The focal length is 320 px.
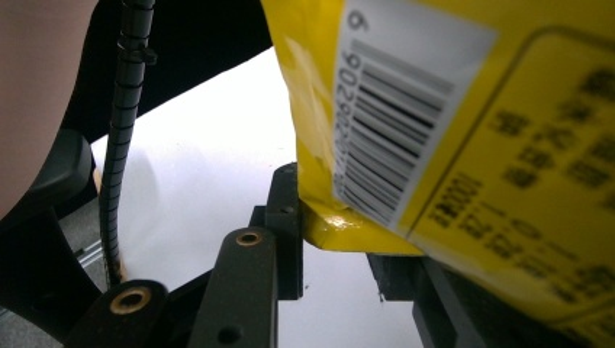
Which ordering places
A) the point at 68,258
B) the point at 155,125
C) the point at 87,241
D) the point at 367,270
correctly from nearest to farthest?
the point at 367,270 < the point at 68,258 < the point at 155,125 < the point at 87,241

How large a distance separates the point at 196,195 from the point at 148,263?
0.07 metres

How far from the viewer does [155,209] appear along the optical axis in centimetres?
27.9

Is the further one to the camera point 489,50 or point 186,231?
point 186,231

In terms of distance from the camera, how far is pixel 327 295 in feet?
0.64

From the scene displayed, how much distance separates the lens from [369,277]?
19.6cm

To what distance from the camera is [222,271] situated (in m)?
0.06

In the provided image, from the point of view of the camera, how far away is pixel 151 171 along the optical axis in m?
0.31

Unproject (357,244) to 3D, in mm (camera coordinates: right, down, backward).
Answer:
(13, 18, -78)

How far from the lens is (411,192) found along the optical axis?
54 millimetres

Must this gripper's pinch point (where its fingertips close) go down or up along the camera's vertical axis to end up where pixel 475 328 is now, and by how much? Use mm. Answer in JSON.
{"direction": "down", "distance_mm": 18}

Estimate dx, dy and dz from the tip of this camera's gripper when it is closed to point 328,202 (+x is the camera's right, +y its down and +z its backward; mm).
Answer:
(-3, 1, 30)

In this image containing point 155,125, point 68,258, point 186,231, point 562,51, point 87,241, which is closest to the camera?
point 562,51

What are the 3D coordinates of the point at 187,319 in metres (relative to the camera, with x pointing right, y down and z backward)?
(-0.024, 0.030, -0.064)

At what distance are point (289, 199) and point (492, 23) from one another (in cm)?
6.0

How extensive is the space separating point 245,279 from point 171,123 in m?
0.34

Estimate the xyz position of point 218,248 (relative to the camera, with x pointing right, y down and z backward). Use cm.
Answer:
(-6.6, 5.6, -23.6)

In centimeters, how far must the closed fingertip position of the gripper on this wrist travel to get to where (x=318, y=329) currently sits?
11.0

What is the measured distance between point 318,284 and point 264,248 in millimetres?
143

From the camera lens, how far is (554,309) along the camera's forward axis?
0.182 ft

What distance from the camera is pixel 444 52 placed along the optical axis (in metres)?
0.04

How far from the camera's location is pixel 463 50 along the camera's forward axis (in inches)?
1.63

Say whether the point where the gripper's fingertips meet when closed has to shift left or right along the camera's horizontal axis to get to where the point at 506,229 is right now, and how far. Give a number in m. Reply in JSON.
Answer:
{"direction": "right", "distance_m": 0.027}

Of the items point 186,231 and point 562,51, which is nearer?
point 562,51

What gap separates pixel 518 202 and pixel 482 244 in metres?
0.01

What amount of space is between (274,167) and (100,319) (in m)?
0.23

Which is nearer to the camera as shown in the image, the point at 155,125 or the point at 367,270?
the point at 367,270
